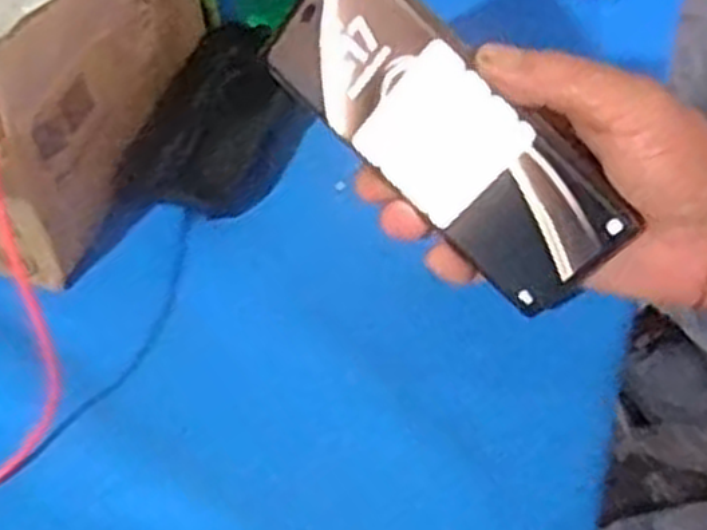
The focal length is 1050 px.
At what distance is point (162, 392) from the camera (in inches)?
18.35

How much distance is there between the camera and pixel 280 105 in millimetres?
507

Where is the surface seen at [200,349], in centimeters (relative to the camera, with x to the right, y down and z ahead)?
(-6.8, 3.8, 47.6)

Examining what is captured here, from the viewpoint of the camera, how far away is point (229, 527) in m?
0.433

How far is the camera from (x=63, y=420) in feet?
1.502

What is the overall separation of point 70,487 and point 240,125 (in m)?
0.183

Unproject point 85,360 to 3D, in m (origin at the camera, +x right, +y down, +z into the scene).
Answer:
(-0.118, 0.042, 0.473)

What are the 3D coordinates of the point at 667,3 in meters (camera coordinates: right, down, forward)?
(0.180, -0.149, 0.590)

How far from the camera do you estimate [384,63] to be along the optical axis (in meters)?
0.427

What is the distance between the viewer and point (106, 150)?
1.586ft

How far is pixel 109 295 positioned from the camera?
487 mm

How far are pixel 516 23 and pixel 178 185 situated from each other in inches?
8.16

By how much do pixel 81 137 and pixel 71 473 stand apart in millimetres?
143

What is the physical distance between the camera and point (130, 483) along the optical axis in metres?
0.443

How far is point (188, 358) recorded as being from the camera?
475mm
